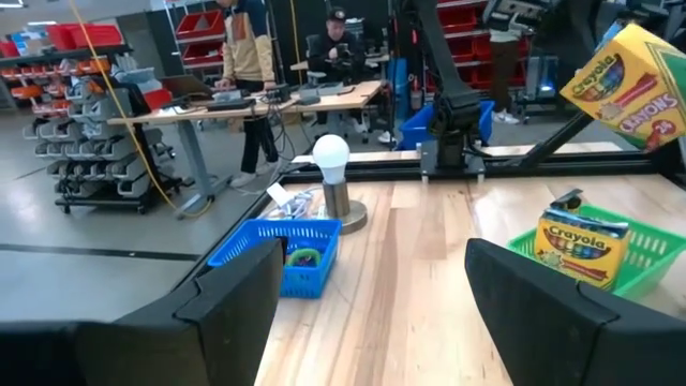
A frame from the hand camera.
lateral correction for the yellow crayon box at x=581, y=247: right
jaw tips to the yellow crayon box at x=581, y=247 forward along the tool axis: 8.0 inches
